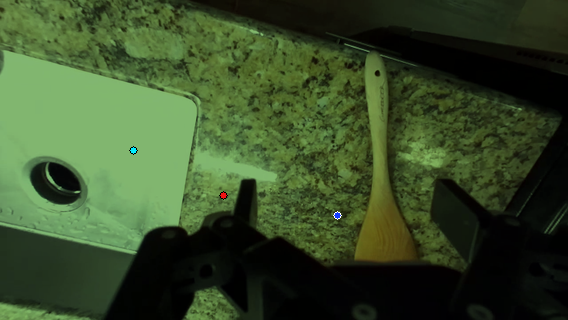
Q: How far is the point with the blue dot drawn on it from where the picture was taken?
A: Approx. 41.7 centimeters.
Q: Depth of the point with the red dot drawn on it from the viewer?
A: Approx. 40.8 centimeters.
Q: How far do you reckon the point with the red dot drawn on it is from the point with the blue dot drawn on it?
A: Approx. 14.7 centimeters.
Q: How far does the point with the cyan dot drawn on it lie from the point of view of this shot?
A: Approx. 38.6 centimeters.
